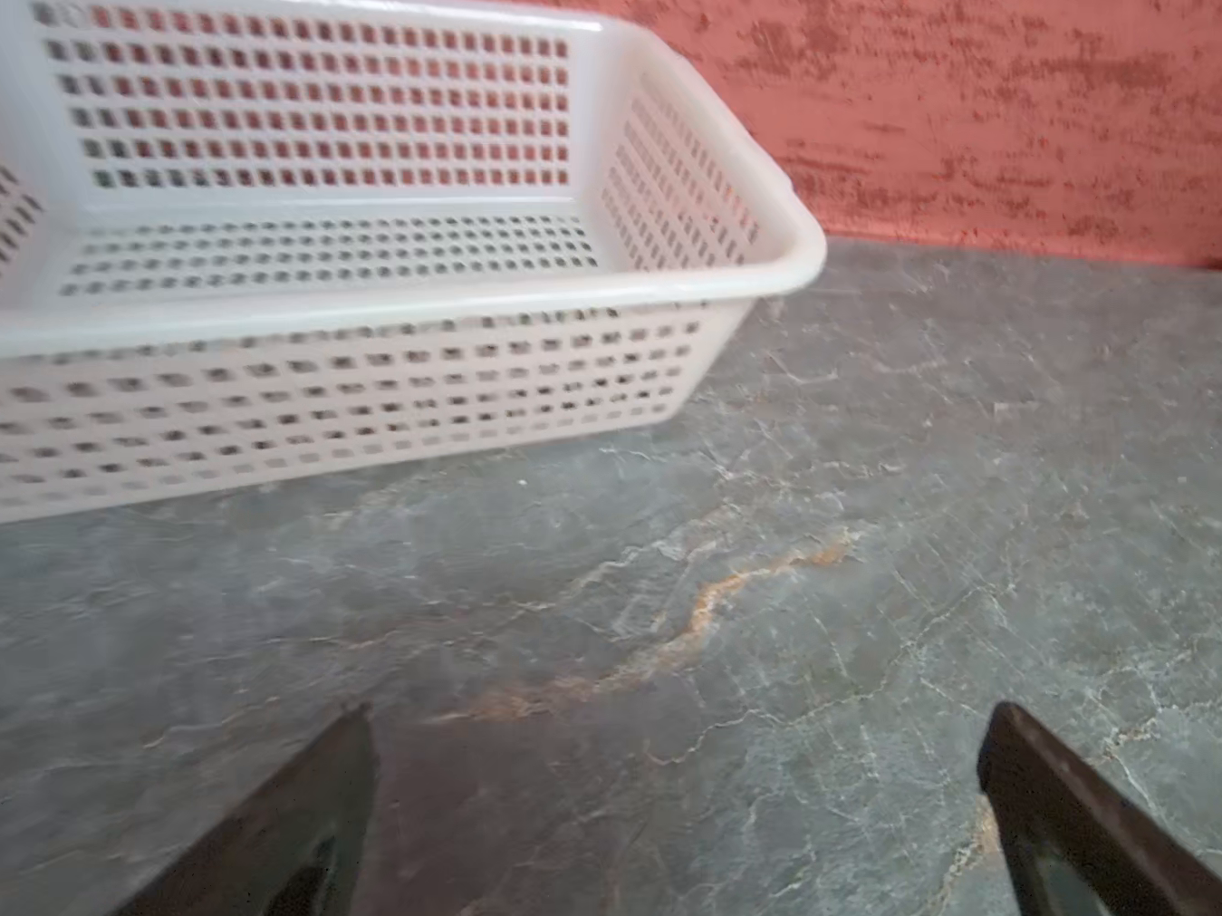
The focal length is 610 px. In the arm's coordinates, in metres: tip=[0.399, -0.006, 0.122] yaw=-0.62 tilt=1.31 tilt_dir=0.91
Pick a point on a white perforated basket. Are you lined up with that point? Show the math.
White perforated basket: pixel (380, 304)
Spot straight below the gripper: (608, 915)
Error right in the picture ≈ -0.077 m
Error up in the picture ≈ 0.097 m
Picture right, in the arm's axes = (cos(yaw), sin(yaw)) = (cos(-0.62), sin(-0.62)) = (0.814, -0.581)
Picture up, in the arm's axes = (-sin(yaw), cos(yaw)) = (0.581, 0.814)
Move = error right × picture right + error up × picture up = -0.077 × (0.814, -0.581) + 0.097 × (0.581, 0.814) = (-0.006, 0.124) m
New position = tip + move = (0.399, -0.006) + (-0.006, 0.124) = (0.393, 0.118) m
Length of the move = √((-0.006)² + 0.124²) = 0.124 m
Lined up (within 0.02 m)? 0.124 ≥ 0.02, so no
